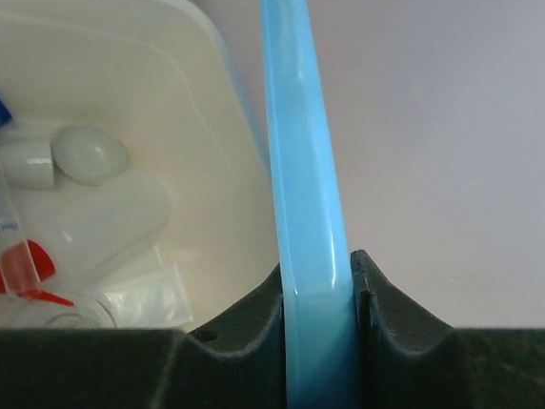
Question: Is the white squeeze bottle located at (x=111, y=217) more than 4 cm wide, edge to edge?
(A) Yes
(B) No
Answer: (A) Yes

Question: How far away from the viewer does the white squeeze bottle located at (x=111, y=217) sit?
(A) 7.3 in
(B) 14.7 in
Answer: (B) 14.7 in

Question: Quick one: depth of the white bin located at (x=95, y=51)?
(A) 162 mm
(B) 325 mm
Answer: (B) 325 mm

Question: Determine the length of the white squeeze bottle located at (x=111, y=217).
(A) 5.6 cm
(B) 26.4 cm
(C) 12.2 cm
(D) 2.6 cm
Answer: (C) 12.2 cm

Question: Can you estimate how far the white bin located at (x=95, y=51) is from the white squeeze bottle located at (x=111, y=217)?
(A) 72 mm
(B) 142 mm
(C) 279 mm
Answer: (B) 142 mm

